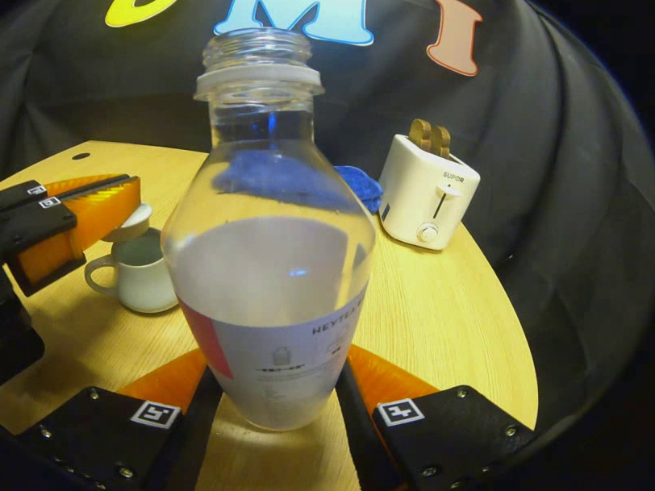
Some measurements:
### From where this photo was taken, how far away is the spot at pixel 143,195? (in centimeters) Roughly is fine.
35

### From where this photo was taken, how far away is the spot at pixel 362,186? (in centimeters) Roughly is fine.
47

### From where this photo was taken, how far away is the spot at pixel 373,62? (in centimeters) Roughly is fine.
40

### From where this photo was taken, how far away is the spot at pixel 378,166? (in centimeters) Roughly is fine.
55

### From where this photo was taken, how far away is the spot at pixel 342,77? (in centimeters) Roughly is fine.
43

### From where this photo was taken, how far away is the spot at pixel 151,118? (in centimeters) Roughly is fine.
47

### How far back from the lens is the spot at pixel 285,412? (in centimeters) Roughly is fine.
10

